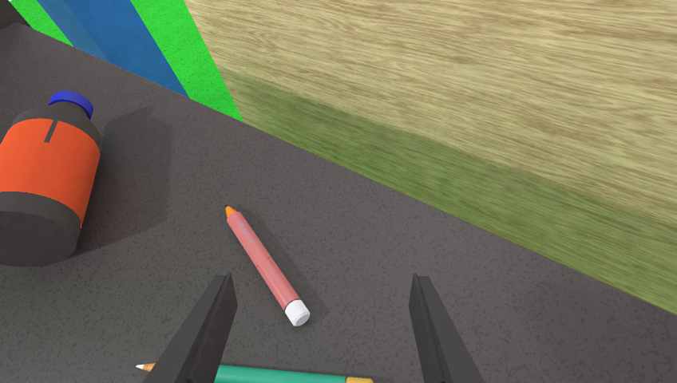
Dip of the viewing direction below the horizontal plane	50 deg
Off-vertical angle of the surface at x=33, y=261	0 deg
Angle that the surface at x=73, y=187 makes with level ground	86 deg
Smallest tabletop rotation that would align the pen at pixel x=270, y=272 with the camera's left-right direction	54 deg
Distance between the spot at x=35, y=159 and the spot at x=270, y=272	17.2 cm
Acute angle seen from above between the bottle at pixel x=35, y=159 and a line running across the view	75 deg
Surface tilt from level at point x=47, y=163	48 deg
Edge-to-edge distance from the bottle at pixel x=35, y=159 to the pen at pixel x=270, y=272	9.4 cm
